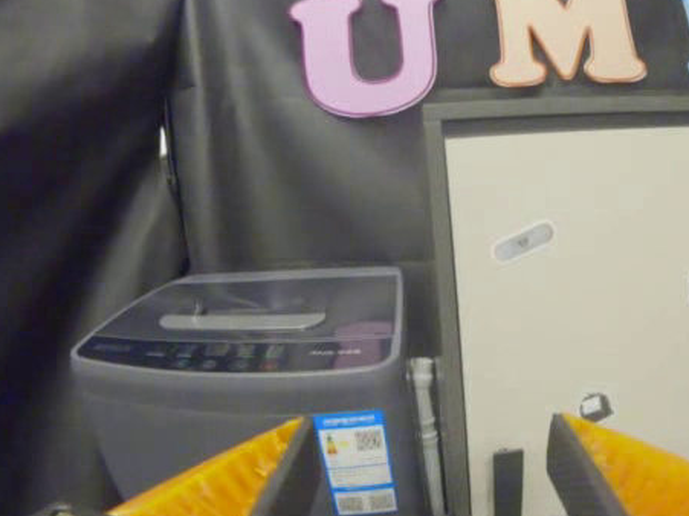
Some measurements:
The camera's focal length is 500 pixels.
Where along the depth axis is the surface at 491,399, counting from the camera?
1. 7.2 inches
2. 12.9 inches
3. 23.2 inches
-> 2
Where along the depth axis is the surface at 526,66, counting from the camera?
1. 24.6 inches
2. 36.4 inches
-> 1
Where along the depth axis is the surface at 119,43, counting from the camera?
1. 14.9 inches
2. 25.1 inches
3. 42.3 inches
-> 2
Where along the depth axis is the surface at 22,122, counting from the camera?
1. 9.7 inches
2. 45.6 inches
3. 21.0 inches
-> 3
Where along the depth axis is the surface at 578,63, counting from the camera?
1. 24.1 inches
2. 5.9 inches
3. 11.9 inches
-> 1
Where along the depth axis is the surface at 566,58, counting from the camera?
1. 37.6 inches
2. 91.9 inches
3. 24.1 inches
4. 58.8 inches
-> 3
